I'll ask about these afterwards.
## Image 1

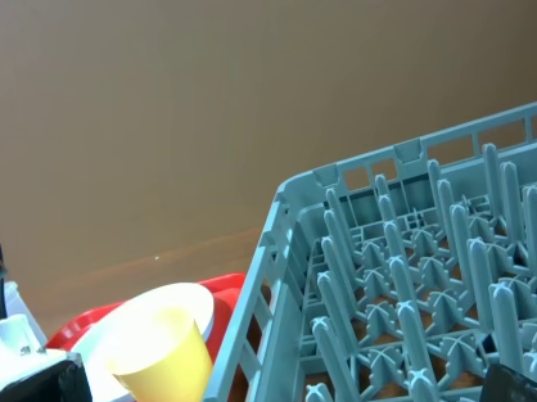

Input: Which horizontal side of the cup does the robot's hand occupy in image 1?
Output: Right.
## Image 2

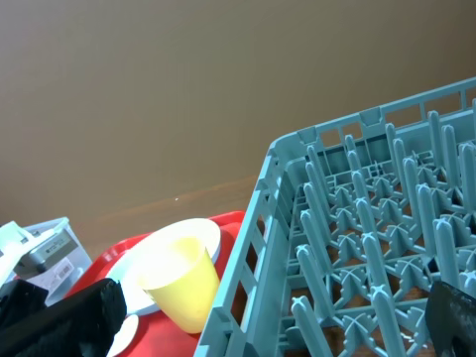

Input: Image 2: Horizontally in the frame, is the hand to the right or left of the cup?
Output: Right.
